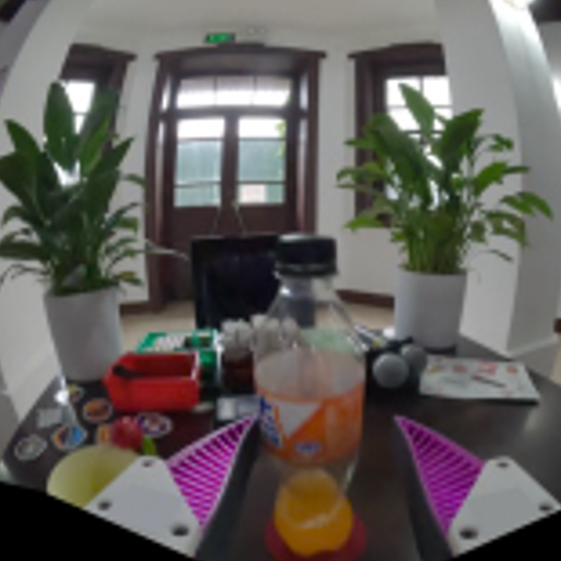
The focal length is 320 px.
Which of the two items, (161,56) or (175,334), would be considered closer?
(175,334)

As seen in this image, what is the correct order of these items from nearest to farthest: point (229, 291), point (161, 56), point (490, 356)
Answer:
1. point (490, 356)
2. point (229, 291)
3. point (161, 56)

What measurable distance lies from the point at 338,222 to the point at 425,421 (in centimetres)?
315.9

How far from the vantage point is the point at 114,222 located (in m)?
0.53

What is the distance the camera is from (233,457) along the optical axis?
10.6cm

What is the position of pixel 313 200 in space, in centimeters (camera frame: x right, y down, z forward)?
(33.3, -85.8, 331.3)

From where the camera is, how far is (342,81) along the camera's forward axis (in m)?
3.01

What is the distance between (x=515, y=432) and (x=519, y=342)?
107.1 centimetres

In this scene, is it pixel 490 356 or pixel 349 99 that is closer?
pixel 490 356

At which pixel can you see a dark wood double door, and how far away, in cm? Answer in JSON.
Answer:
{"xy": [233, 146], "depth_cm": 346.0}

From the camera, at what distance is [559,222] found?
1024 mm

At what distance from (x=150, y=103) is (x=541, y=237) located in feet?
12.04

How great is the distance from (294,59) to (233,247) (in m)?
3.02

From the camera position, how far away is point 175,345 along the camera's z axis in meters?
0.53

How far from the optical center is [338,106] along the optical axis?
3.09m

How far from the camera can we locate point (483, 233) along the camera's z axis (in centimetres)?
70.7

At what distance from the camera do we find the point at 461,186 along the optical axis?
614 mm

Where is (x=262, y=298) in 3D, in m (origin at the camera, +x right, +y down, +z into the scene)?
(-0.060, 0.058, 1.028)
